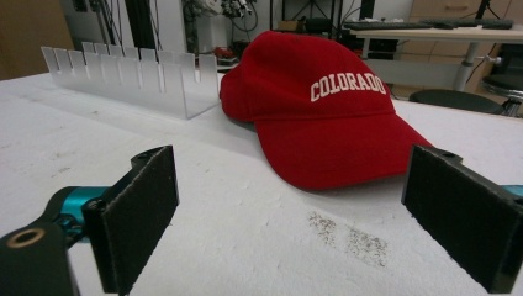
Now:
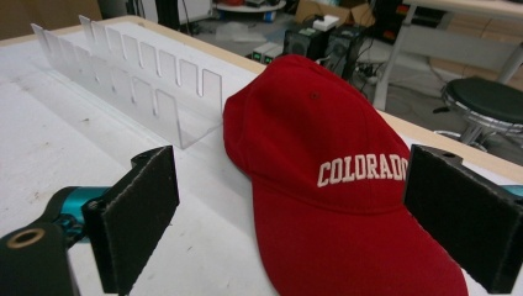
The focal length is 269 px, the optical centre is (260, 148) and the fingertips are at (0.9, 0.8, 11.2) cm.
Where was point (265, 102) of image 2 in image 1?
[258, 55]
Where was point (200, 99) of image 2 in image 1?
[198, 87]
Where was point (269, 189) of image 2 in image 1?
[270, 121]
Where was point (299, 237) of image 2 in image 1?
[303, 141]
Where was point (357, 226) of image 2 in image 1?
[350, 124]
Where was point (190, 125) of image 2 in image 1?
[192, 105]
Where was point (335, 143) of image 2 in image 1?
[319, 67]
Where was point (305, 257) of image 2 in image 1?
[311, 151]
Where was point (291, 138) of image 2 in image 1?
[283, 75]
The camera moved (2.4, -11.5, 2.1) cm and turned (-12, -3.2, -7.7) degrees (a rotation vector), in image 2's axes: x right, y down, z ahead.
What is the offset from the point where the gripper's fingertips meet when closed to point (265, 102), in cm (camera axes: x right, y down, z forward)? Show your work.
Same point in image 1: (258, 55)
Lens distortion: small
Without the rotation = (258, 55) rotated by (12, 3.2, 7.7) degrees = (291, -13)
Parallax in y = -13 - 102 = -115 px
Pixels from centre = -13 - 148 = -161 px
Depth = (focal length * move down - pixels from centre * move ahead) / parallax = (269 * (-11.5) - (-161) * 2.1) / (-115) = (-3093.5 - (-338.1)) / (-115) = -2755.4 / (-115) = 24.0 cm
Right of the camera = (x - centre x) * depth / focal length = (265 - 260) * 24.0 / 269 = 0.4 cm
Down from the camera = (y - centre y) * depth / focal length = (102 - 148) * 24.0 / 269 = -4.1 cm
From the fingertips = (right, down, depth) - fingertips = (0.4, -4.1, 24.0) - (0.9, 0.8, 11.2) = (-0.5, -4.9, 12.8) cm
Would closing now pinch that exact spot? no
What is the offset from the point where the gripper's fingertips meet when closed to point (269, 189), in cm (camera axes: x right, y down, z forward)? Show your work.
Same point in image 1: (270, 121)
Lens distortion: small
Without the rotation = (270, 121) rotated by (12, 3.2, 7.7) degrees = (293, 65)
Parallax in y = 65 - 189 = -124 px
Pixels from centre = 65 - 148 = -83 px
Depth = (focal length * move down - pixels from centre * move ahead) / parallax = (269 * (-11.5) - (-83) * 2.1) / (-124) = (-3093.5 - (-174.3)) / (-124) = -2919.2 / (-124) = 23.5 cm
Right of the camera = (x - centre x) * depth / focal length = (269 - 260) * 23.5 / 269 = 0.8 cm
Down from the camera = (y - centre y) * depth / focal length = (189 - 148) * 23.5 / 269 = 3.6 cm
From the fingertips = (right, down, depth) - fingertips = (0.8, 3.6, 23.5) - (0.9, 0.8, 11.2) = (-0.1, 2.8, 12.3) cm
Would closing now pinch that exact spot? no
